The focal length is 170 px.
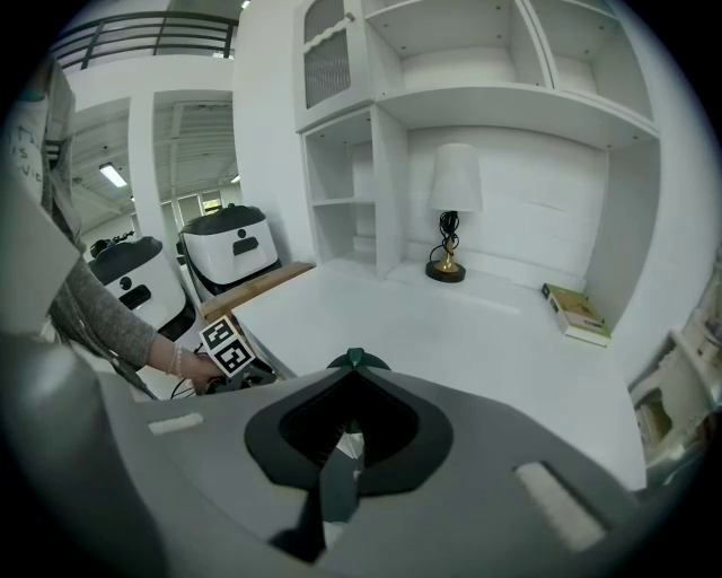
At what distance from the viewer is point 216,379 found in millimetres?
246

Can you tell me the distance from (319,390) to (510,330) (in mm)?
427

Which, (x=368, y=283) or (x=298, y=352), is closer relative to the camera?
(x=298, y=352)

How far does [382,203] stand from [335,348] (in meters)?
0.381

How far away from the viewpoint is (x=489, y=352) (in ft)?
0.862

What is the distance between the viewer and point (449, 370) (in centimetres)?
24.7

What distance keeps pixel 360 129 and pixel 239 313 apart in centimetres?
67.1

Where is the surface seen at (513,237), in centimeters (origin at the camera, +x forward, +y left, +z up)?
(43.3, -51.3, 15.1)

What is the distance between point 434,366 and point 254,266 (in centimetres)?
106.0

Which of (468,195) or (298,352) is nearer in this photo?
(298,352)

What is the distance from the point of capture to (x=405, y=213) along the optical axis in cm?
57.7

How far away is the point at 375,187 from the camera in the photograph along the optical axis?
0.408m

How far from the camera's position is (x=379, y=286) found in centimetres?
51.2

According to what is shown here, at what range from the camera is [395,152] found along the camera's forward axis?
0.426m

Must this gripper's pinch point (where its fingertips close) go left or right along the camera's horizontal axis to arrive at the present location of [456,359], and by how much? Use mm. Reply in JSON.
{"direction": "right", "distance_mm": 182}

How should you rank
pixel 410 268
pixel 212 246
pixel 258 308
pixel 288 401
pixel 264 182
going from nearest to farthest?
pixel 288 401 < pixel 258 308 < pixel 410 268 < pixel 212 246 < pixel 264 182

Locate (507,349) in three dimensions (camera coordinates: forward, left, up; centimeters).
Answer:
(25.9, -29.4, -12.9)

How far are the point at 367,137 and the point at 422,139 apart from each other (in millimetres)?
198

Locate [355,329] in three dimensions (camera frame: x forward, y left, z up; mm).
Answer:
(357, 3, -97)

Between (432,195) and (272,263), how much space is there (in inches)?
40.20

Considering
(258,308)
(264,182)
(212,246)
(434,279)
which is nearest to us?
(258,308)

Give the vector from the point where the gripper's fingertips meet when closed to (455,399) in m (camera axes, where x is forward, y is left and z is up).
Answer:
(-0.045, -0.051, 0.001)

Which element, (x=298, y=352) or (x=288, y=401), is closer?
(x=288, y=401)

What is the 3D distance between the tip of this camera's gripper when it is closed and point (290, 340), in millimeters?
270

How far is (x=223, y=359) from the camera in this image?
235 millimetres

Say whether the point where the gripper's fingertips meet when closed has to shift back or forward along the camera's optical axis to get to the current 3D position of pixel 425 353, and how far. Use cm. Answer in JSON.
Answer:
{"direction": "forward", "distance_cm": 17.7}

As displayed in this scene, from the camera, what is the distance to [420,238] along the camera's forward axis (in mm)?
635
